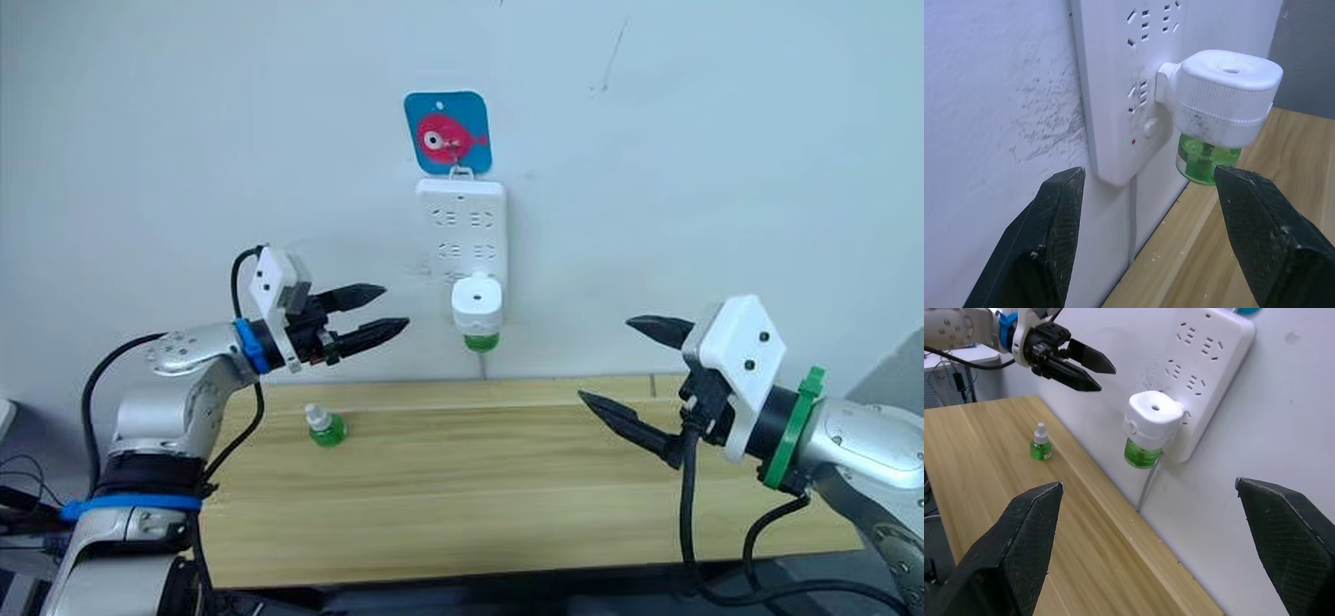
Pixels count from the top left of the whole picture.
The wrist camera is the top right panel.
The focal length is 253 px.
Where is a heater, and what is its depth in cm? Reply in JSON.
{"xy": [1226, 92], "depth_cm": 12.1}
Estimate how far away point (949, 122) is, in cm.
9.8
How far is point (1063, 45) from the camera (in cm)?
12.4
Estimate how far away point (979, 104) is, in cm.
10.5
